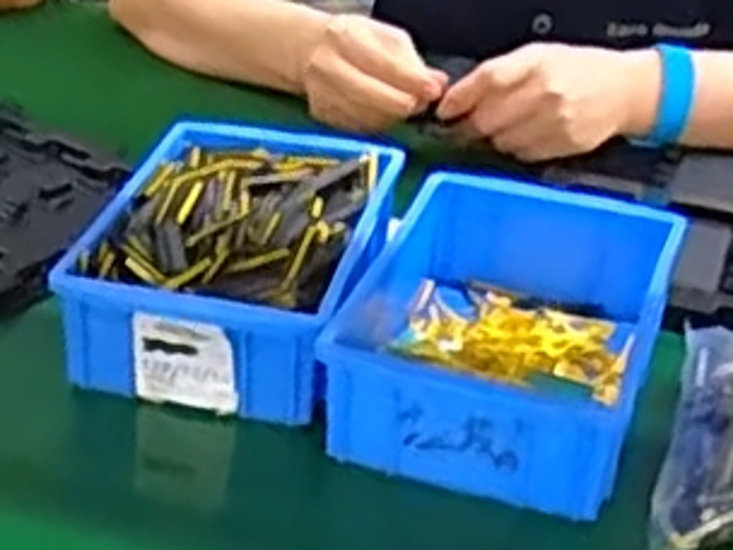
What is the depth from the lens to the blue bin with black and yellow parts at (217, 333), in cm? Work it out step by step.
Edges: (67, 378), (404, 155)
Physical size parallel to the image plane ≈ 21.7 cm
Apparent size = √((404 - 67)² + (378 - 155)²) = 404 px
Focal length ≈ 1400 px
Depth = focal length × physical size / apparent size = 1400 × 21.7 / 404 = 75.2 cm
